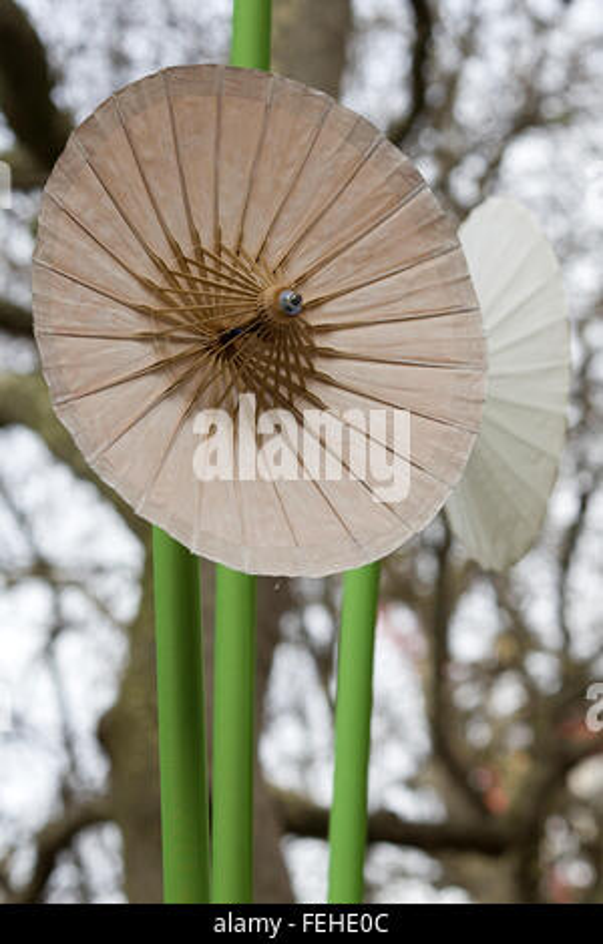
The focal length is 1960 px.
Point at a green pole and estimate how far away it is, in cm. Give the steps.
Location: (181, 722)
Endpoints: (173, 541), (189, 902)
Size in the image = sqrt((189 - 173)^2 + (902 - 541)^2) = 361 px
Actual size: about 55.4 cm
Depth = focal length * actual size / size in the image = 1960 * 55.4 / 361 = 300.8 cm
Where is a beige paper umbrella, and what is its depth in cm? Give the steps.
Location: (256, 312)
Endpoints: (135, 83), (376, 557)
Size in the image = sqrt((376 - 135)^2 + (557 - 83)^2) = 532 px
Actual size: about 79.0 cm
Depth = focal length * actual size / size in the image = 1960 * 79.0 / 532 = 291.1 cm
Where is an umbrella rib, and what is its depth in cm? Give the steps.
Location: (370, 436)
Endpoints: (268, 368), (447, 487)
Size in the image = sqrt((447 - 268)^2 + (487 - 368)^2) = 215 px
Actual size: about 32.6 cm
Depth = focal length * actual size / size in the image = 1960 * 32.6 / 215 = 297.2 cm
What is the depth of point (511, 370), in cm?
363.4
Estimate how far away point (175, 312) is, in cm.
288.8
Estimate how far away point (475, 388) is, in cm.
295.2
